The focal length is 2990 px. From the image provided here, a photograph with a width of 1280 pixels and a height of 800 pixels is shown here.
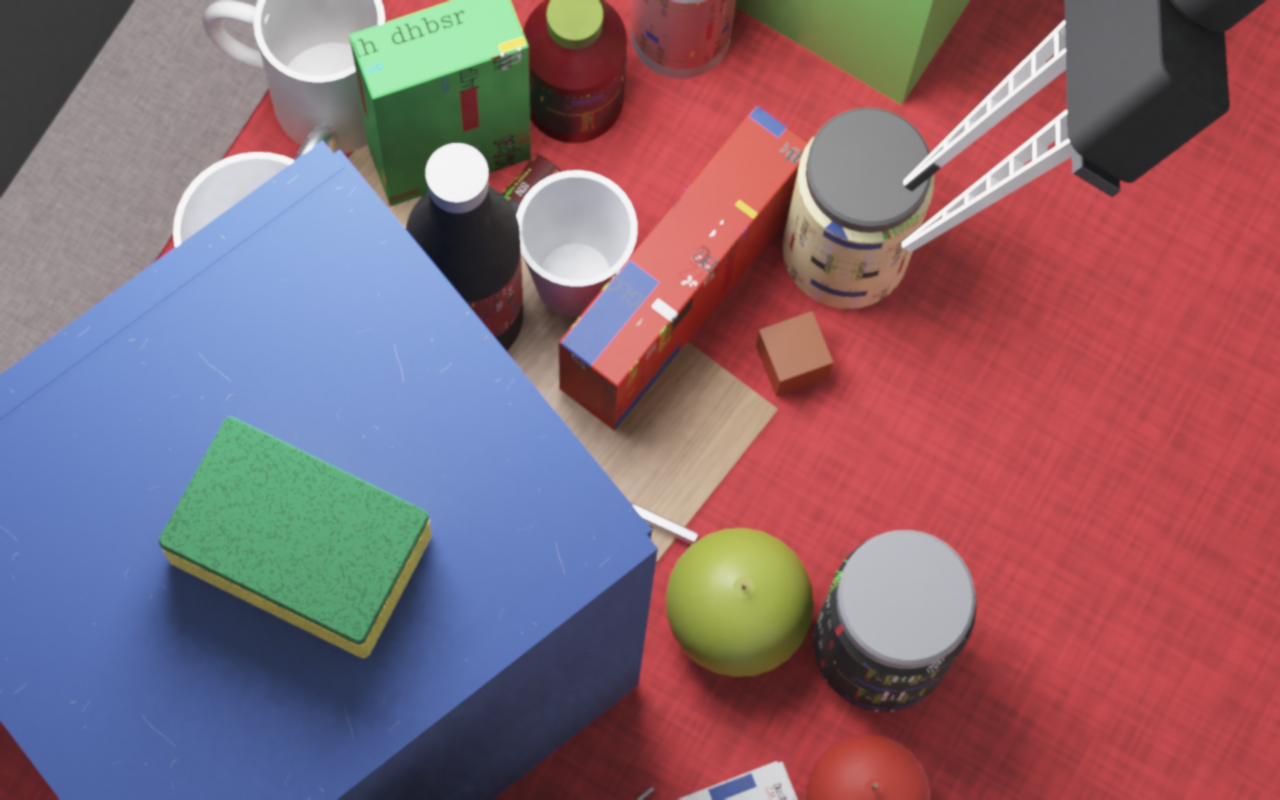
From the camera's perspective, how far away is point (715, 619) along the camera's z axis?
5.162 ft

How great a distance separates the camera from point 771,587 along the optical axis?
157.6 centimetres

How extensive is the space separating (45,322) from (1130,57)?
1.278m

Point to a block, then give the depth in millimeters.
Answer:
(794, 354), 1653 millimeters

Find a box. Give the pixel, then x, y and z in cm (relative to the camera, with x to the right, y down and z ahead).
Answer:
(681,269), at (2.2, -7.0, 160.0)

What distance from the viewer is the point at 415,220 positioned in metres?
1.536

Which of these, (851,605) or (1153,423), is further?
(1153,423)

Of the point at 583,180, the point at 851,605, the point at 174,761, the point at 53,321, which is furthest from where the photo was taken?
the point at 53,321

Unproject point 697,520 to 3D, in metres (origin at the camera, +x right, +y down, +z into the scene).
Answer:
(0.032, 0.067, 1.658)

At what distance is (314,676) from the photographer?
1.294 m

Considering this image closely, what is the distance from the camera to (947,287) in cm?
169.9

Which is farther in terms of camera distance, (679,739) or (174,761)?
(679,739)

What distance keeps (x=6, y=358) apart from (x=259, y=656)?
3.490ft

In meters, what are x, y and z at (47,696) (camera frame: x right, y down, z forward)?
(-0.256, 0.128, 1.288)

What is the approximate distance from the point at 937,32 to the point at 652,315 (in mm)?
248

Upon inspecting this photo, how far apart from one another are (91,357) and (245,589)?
0.456 feet

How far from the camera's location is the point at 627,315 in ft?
5.222

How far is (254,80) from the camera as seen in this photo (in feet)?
7.765

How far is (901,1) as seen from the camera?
1607mm
